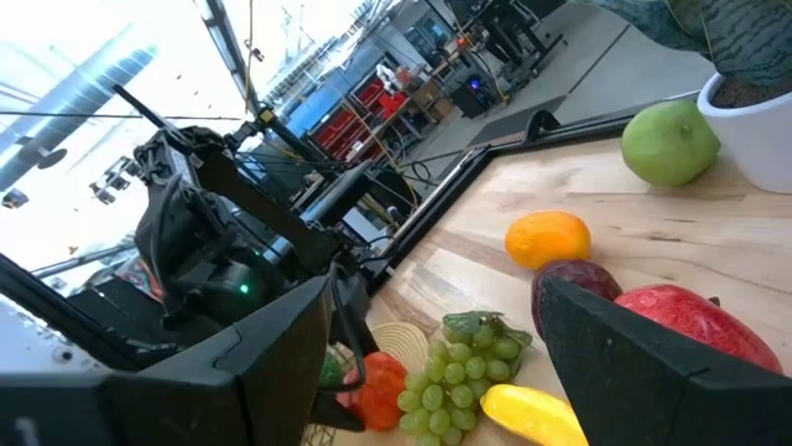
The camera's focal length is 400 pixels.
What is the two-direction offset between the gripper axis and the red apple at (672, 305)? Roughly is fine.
right: 12 centimetres and down: 5 centimetres

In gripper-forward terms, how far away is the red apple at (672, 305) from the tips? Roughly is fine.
around 7 centimetres

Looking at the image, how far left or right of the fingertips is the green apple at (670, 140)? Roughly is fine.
right: 21 centimetres

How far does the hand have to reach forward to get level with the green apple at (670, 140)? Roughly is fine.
around 24 centimetres

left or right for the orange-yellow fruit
right

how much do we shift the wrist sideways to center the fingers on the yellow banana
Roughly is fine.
right: 7 centimetres

